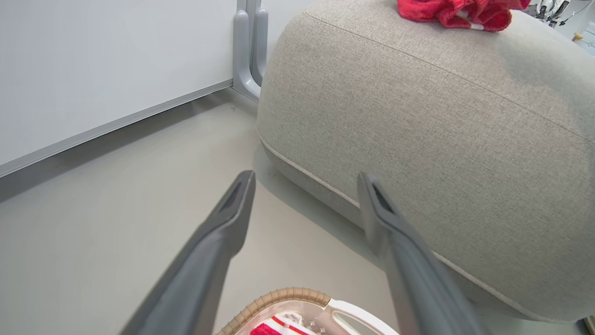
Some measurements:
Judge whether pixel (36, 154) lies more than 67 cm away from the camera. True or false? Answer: False
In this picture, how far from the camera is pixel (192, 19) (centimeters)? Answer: ~47.5 cm
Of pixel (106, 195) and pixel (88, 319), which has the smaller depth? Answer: Pixel (88, 319)
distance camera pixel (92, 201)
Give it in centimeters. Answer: ~42.4 cm
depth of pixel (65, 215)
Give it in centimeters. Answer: ~39.7 cm
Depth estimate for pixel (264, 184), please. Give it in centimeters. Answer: ~52.8 cm
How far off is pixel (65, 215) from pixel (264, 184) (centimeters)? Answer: ~33.5 cm
